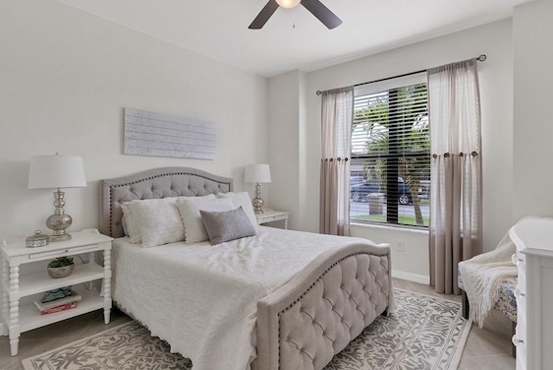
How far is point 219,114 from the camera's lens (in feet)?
12.8

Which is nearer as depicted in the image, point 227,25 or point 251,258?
point 251,258

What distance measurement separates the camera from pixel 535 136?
237 centimetres

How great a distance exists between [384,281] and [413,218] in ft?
4.19

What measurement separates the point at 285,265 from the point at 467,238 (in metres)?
2.07

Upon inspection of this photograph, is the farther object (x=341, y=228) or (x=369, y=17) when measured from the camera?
(x=341, y=228)

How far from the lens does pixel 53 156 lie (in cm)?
228

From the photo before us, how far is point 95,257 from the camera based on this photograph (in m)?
2.84

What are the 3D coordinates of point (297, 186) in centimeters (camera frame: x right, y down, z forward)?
(31, 2, 418)

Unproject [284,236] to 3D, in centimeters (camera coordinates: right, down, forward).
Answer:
(8, 50, 277)

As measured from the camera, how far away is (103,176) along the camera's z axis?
2.88 m

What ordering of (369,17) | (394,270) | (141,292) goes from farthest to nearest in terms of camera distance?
(394,270) > (369,17) > (141,292)

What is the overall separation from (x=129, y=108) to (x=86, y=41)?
2.22ft

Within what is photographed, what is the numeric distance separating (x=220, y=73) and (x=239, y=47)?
0.56 meters

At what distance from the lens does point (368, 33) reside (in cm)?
301

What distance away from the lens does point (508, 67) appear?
2.66 meters

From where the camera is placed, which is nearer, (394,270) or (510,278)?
(510,278)

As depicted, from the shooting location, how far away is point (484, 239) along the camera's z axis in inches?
112

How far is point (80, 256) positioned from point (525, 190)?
409cm

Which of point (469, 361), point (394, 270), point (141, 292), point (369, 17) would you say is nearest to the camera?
point (469, 361)

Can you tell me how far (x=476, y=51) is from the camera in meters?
2.83

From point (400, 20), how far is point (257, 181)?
97.9 inches

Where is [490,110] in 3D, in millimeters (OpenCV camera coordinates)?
(2177, -754, 2771)
